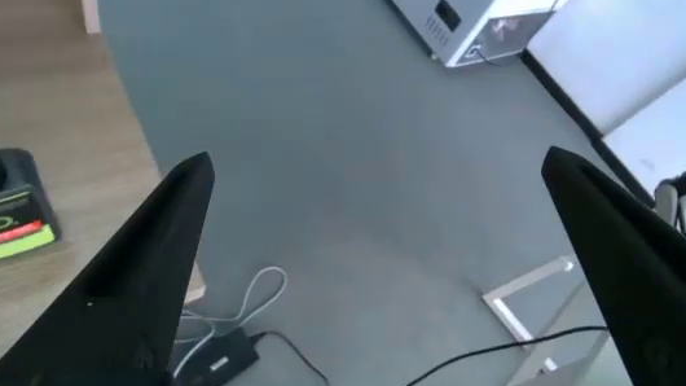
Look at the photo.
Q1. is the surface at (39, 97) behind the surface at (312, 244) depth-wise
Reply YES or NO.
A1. NO.

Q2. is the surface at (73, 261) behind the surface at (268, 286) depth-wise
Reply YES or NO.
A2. NO.

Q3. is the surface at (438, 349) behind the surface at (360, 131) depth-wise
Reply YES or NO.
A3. NO.

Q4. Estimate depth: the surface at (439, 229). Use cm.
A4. 131.8

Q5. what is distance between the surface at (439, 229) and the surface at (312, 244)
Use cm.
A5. 42.0

